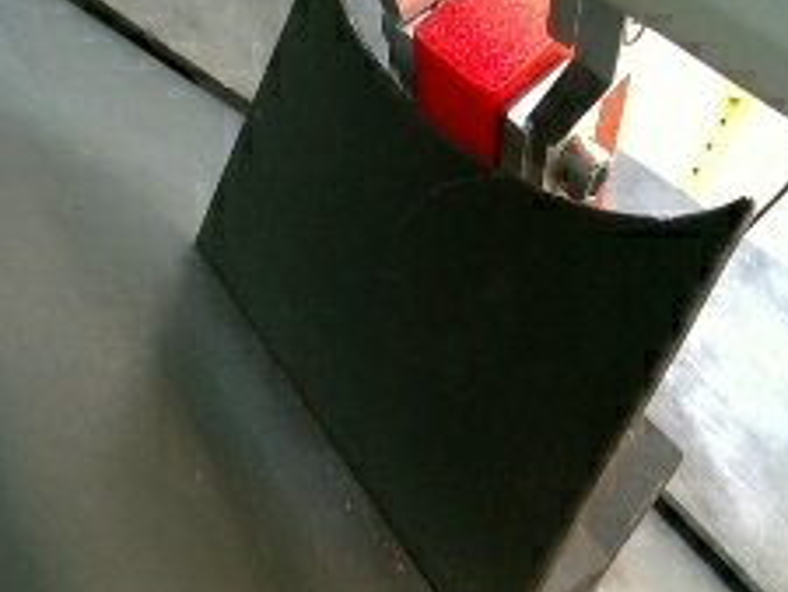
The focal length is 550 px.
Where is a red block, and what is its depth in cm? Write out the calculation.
Pixel: (492, 40)
Edge pixels: (438, 8), (535, 77)
Size in the image = sqrt((535 - 438)^2 + (77 - 8)^2) = 119 px
Actual size ≈ 2.5 cm
Distance = focal length * actual size / size in the image = 550 * 2.5 / 119 = 11.6 cm
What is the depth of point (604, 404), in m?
0.095
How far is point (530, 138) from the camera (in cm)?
11.0
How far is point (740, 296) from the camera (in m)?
0.374
